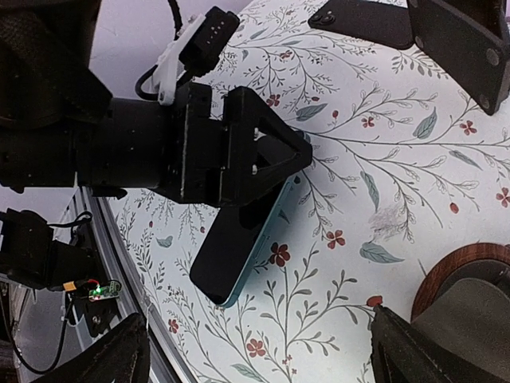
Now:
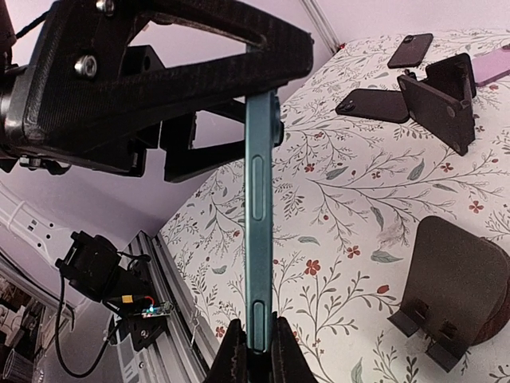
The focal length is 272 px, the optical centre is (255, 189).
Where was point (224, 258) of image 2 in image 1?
[169, 226]
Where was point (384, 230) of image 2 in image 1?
[379, 211]
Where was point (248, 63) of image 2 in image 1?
moved
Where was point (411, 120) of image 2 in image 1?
[416, 48]
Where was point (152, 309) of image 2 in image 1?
[99, 289]
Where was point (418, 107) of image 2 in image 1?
[432, 34]
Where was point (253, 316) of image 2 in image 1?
moved
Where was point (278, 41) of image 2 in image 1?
moved
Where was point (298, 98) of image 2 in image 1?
[259, 6]
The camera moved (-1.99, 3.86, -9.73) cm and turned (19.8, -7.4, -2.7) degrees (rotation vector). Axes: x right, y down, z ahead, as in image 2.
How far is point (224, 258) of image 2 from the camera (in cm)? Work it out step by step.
In image 1: (169, 226)
Lens distortion: small
Without the rotation = (169, 226) rotated by (-19.8, 7.4, 2.7) degrees = (195, 324)
Shift in y = 324 − 258 = 66 px
Pixels from centre = 324 − 189 = 135 px
Depth = (focal length × move down − pixels from centre × move ahead) / shift = (272 × 3.86 − 135 × (-9.73)) / 66 = (1049.92 − (-1313.55)) / 66 = 2363.47 / 66 = 35.8 cm
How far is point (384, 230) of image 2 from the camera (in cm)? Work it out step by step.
In image 1: (379, 211)
Lens distortion: too large to triangulate
Estimated depth ≈ 25.0 cm
